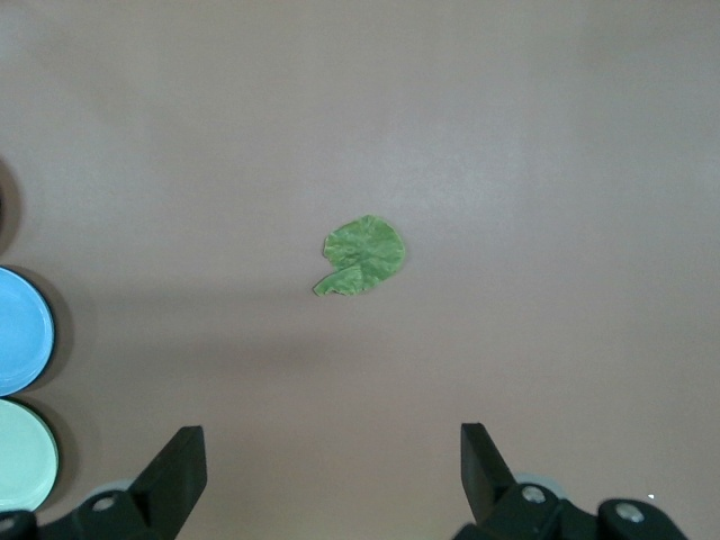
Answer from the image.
Checking: how far is the spot at column 555, row 20 from my camera right now (metres)? 0.614
please estimate depth for the spot at column 642, row 209
[metres] 0.642
distance from camera to the spot at column 204, row 110 (metres)? 0.624
Could you estimate how far the spot at column 293, row 389 is from the camera (metres)? 0.666
How much is the distance from the spot at column 258, row 120 to the spot at column 642, row 209 (metres)? 0.581
What's the distance between the spot at column 204, row 110 and the spot at column 586, row 260 (metres)? 0.604
Find the real distance, not the image one, between the spot at column 270, row 28 and the spot at column 555, row 20. [metres] 0.405
